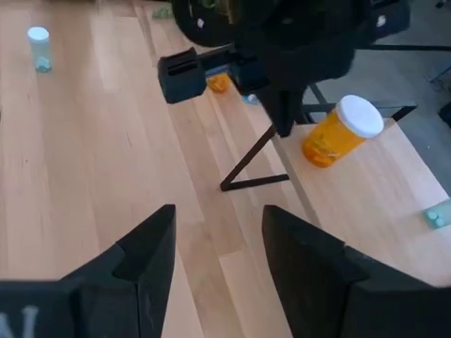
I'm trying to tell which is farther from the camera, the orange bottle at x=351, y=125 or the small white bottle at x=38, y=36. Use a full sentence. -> Checking the orange bottle at x=351, y=125 against the small white bottle at x=38, y=36, the farther from the camera turns out to be the small white bottle.
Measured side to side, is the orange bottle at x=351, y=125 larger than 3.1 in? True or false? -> False
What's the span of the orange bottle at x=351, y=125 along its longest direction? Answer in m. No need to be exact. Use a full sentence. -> The longest side of the orange bottle at x=351, y=125 is approximately 0.08 m.
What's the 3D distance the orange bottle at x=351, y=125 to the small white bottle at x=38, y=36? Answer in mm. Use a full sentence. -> The direct distance between the orange bottle at x=351, y=125 and the small white bottle at x=38, y=36 works out to 408 mm.
